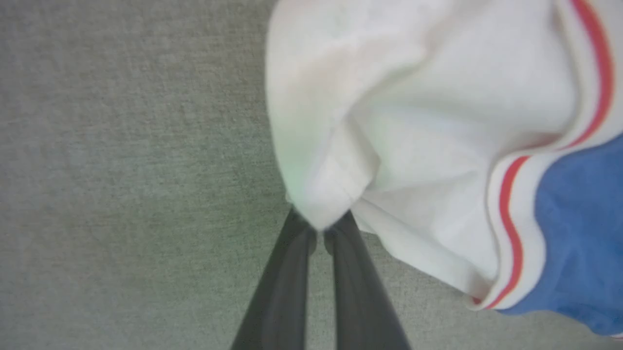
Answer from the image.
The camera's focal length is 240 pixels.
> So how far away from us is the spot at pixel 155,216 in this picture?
~9.3 cm
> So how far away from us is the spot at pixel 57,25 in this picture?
~7.1 cm
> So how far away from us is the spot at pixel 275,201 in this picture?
~9.1 cm
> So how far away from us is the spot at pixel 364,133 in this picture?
~8.0 cm
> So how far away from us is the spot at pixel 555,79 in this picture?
~7.4 cm
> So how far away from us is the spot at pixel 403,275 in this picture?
~10.7 cm
